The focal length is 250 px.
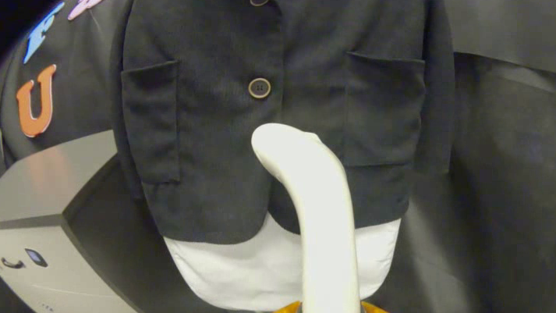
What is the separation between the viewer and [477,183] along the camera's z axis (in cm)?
44.5

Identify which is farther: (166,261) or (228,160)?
(166,261)

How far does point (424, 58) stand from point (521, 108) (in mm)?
283

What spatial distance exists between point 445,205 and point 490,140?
262 mm

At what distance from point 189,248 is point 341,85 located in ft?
0.945

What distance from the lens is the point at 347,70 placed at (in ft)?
0.788

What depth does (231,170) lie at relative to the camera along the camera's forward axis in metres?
0.263

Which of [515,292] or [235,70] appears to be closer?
[235,70]

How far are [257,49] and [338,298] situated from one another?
9.68 inches

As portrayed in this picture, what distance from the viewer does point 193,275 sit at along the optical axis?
1.037 ft

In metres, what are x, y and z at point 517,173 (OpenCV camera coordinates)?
(0.471, 0.008, 0.334)

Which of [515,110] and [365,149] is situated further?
[515,110]

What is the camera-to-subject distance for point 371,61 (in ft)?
0.754

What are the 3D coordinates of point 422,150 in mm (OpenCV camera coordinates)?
(189, -17, 297)

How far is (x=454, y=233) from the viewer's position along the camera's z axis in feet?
1.744

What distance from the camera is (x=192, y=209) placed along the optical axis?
278 millimetres

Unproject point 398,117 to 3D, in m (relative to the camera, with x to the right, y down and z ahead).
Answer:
(0.127, -0.054, 0.251)

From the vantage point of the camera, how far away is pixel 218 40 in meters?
0.226

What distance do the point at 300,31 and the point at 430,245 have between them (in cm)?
76.0

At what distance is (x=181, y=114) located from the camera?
0.248m

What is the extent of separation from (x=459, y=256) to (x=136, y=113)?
0.806 m
